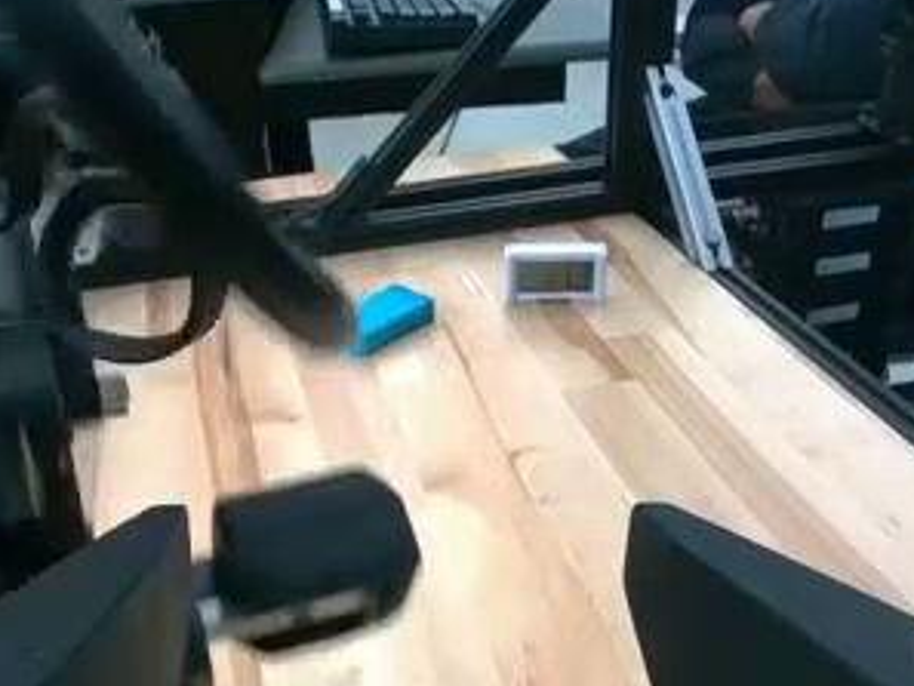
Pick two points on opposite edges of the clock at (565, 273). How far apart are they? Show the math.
Real size ~ 6.0 cm
Opposite edges: (506, 273), (604, 273)
Apparent size = 604 - 506 = 98 px
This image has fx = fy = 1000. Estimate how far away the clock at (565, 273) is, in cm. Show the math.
Distance from the camera = focal length * real size / apparent size = 1000 * 6.0 / 98 = 61.2 cm
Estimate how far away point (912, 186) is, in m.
0.75
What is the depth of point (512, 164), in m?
0.80
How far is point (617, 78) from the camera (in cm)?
68.6
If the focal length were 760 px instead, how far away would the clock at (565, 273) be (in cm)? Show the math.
Distance from the camera = focal length * real size / apparent size = 760 * 6.0 / 98 = 46.5 cm
